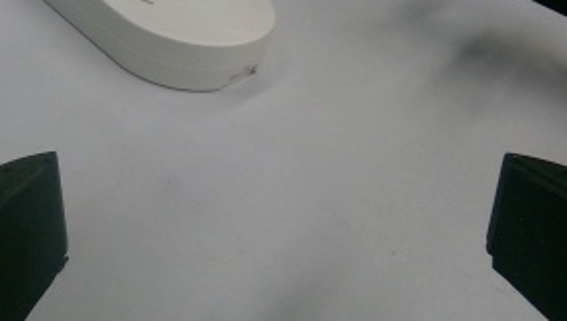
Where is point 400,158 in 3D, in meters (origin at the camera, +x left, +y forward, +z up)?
(-0.061, 0.241, 0.002)

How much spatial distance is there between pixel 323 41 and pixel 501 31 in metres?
0.214

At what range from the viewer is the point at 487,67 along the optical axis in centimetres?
35.8

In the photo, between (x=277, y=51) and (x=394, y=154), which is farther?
(x=277, y=51)

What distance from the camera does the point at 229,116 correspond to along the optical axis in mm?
221

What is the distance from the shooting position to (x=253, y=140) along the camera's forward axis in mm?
214

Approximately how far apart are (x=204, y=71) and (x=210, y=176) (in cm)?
5.9

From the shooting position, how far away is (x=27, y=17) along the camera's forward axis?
0.739 ft

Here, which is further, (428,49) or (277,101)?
(428,49)

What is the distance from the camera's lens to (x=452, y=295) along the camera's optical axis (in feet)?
0.618

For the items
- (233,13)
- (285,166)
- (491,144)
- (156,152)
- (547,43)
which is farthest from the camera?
(547,43)

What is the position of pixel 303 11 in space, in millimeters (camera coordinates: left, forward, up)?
(-15, 333, 115)

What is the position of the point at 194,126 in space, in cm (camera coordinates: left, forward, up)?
(4.3, 20.8, 1.7)

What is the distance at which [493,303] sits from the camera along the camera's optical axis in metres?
0.193

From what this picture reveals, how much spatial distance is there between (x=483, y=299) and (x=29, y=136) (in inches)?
7.91

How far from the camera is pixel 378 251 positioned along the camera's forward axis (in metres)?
0.192

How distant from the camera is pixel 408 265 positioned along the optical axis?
7.55 inches

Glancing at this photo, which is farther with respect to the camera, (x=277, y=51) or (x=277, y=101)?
(x=277, y=51)

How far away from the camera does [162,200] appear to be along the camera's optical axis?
0.173 metres

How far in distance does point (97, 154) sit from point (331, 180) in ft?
0.353

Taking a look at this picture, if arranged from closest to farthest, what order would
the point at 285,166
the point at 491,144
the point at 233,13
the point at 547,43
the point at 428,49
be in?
1. the point at 285,166
2. the point at 233,13
3. the point at 491,144
4. the point at 428,49
5. the point at 547,43

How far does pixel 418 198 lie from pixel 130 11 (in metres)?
0.170

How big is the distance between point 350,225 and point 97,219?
105 millimetres
